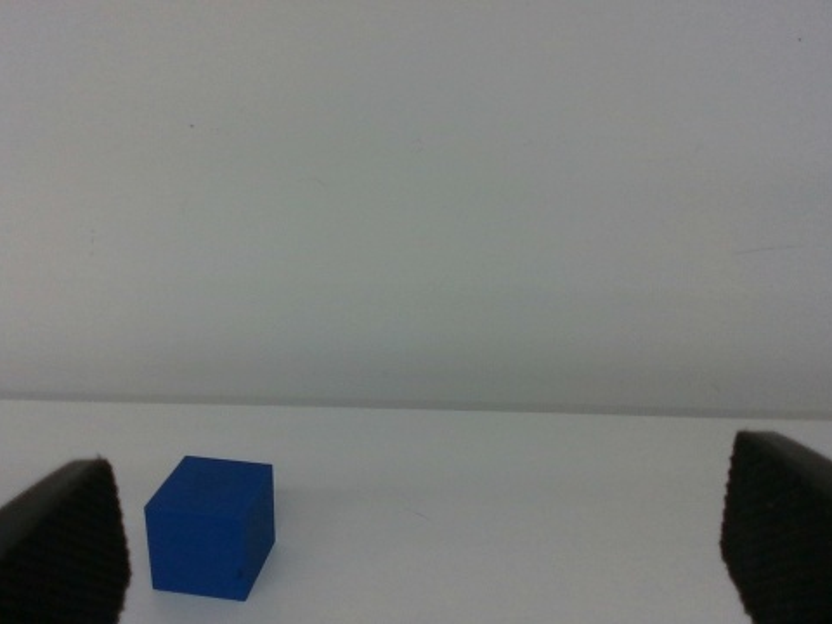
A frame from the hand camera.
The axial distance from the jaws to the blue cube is 0.245 metres.
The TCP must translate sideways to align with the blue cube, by 0.102 metres to the left.
